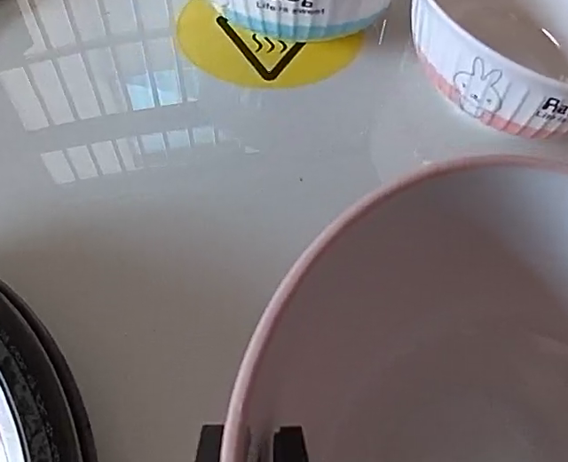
Relative to the camera, is pixel <329, 287> farther off than pixel <390, 161>? (Y/N)

N

does pixel <338, 59> exceed 37 centimetres in distance from the camera
(Y/N)

N

How far from the camera would you say pixel <79, 330> is, in cm? No need to be exact.

19 centimetres

So which is further, pixel <375, 246> or pixel <235, 93>?

pixel <235, 93>

Can you tell how far pixel <495, 131> is from the camera, in cm? No need to be exact.

25 centimetres

